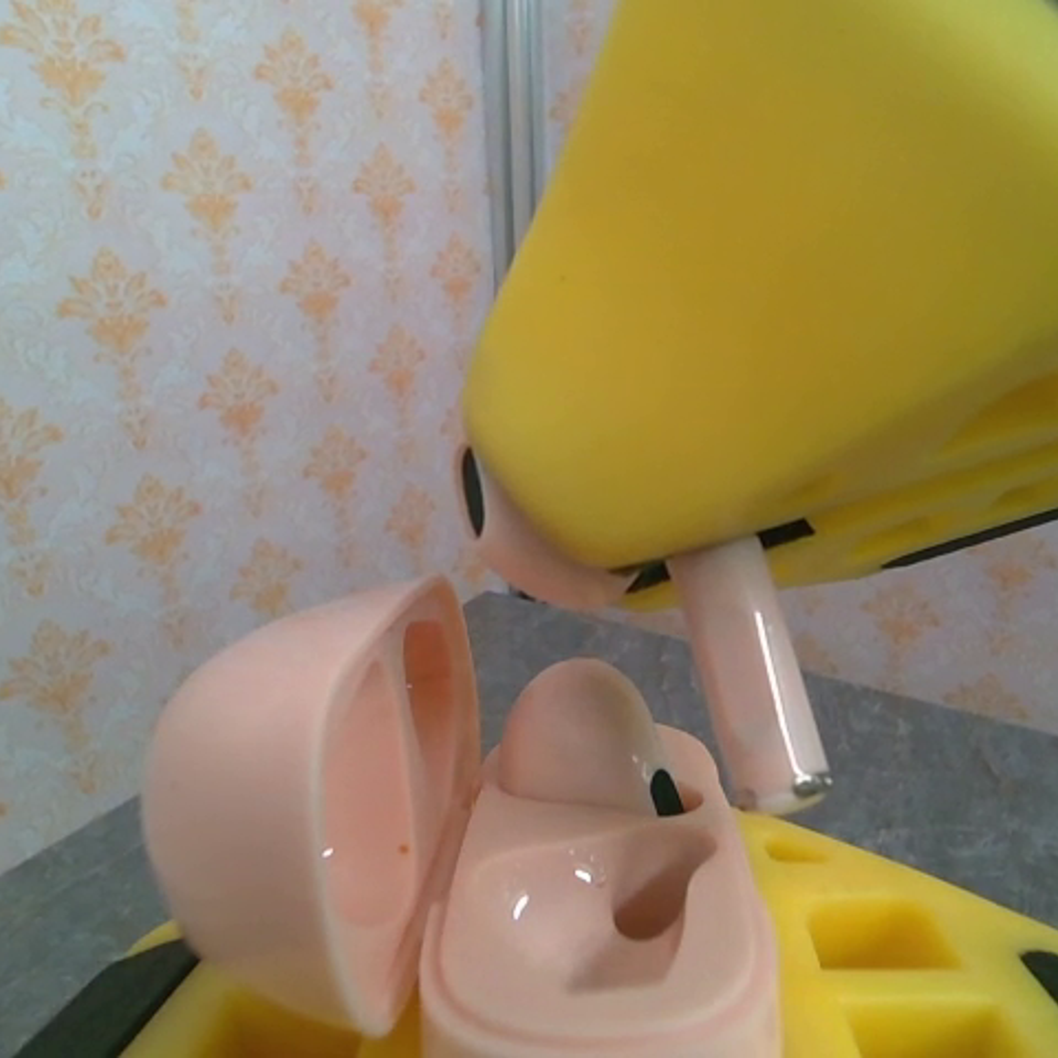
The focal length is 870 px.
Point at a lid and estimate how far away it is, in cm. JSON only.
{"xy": [281, 818], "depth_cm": 4.7}
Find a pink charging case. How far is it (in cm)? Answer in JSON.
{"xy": [567, 951], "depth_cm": 6.0}
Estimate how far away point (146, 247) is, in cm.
47.3
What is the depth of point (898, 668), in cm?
68.4
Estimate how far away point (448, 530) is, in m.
0.742
